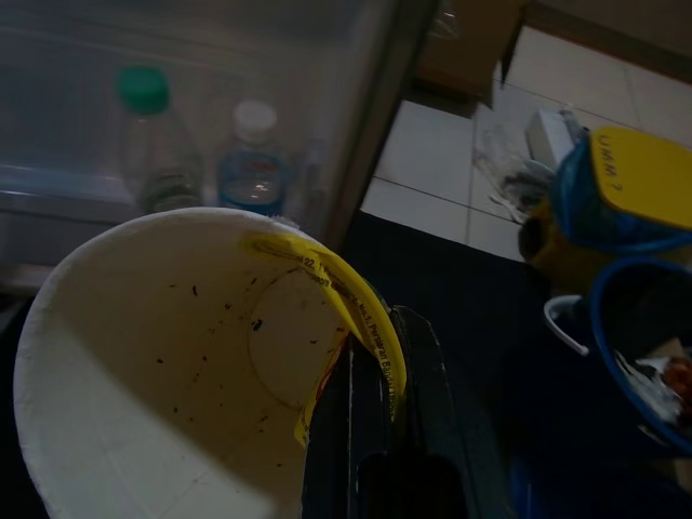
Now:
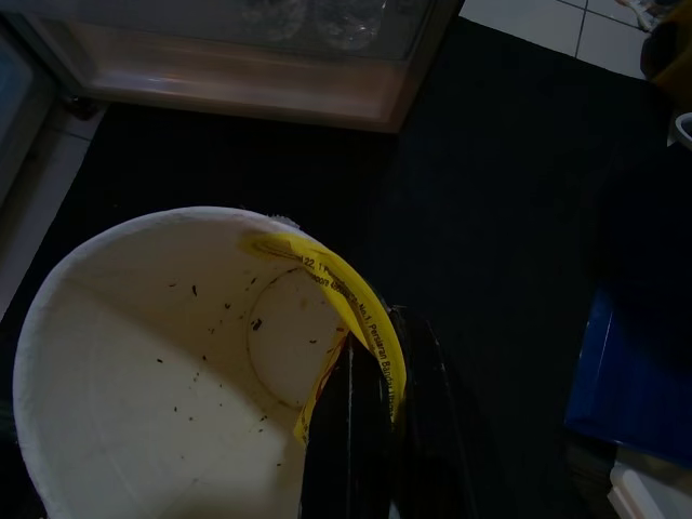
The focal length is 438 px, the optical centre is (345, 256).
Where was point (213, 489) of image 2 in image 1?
moved
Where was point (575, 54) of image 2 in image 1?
[466, 242]
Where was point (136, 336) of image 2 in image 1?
moved
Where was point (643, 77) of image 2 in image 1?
[523, 260]
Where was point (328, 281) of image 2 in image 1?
moved
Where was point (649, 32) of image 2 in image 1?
[521, 224]
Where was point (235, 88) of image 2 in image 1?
hidden
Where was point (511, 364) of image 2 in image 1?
out of view
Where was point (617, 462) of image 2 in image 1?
out of view
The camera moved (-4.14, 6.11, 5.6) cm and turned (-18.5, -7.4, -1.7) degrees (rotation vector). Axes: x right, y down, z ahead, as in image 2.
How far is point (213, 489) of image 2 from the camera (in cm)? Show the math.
Same point in image 1: it moved, so can't triangulate
Depth ≈ 12.1 cm
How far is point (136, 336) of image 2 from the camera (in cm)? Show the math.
Same point in image 1: it moved, so can't triangulate
Depth ≈ 12.0 cm
